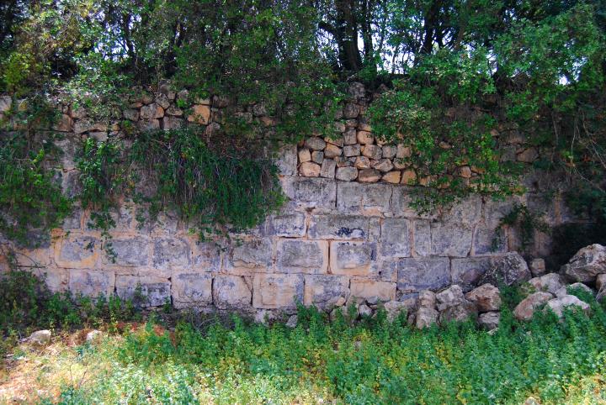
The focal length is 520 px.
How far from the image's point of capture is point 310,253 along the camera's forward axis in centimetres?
568

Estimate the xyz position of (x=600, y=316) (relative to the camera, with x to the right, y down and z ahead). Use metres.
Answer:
(2.63, 1.01, 4.59)

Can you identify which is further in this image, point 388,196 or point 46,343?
point 388,196

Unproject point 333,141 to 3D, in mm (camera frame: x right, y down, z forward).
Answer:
(337, -669, 5680)

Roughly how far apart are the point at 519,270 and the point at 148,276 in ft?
13.4

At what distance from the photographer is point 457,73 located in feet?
17.4

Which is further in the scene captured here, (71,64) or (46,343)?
(71,64)

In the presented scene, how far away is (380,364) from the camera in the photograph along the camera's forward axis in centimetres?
407

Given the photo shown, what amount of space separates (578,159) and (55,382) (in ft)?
19.0

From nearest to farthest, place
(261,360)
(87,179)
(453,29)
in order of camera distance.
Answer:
1. (261,360)
2. (87,179)
3. (453,29)

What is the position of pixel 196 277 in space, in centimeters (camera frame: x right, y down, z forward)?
(-114, 81, 555)

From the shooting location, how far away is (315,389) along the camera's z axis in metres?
3.87

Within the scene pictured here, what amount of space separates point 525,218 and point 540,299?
140 cm

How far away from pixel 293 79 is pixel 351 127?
86cm

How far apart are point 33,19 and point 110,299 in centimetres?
302

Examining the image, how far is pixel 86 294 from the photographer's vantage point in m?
5.45

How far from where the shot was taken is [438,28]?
6176 mm

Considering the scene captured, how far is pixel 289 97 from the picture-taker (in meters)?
5.34

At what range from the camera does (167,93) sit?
18.0 ft

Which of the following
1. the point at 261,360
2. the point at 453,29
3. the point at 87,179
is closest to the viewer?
the point at 261,360

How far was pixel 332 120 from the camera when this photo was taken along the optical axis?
17.8 feet

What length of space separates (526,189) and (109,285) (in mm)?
4780

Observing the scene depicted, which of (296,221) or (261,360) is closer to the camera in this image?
(261,360)
